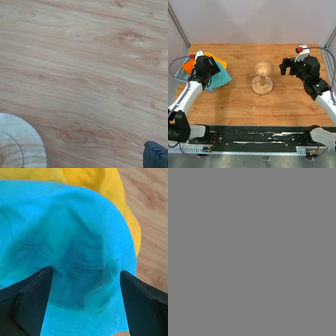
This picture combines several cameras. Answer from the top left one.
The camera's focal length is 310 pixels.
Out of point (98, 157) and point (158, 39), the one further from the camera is point (158, 39).
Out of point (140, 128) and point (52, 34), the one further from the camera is point (52, 34).
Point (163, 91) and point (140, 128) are 0.07 meters apart.
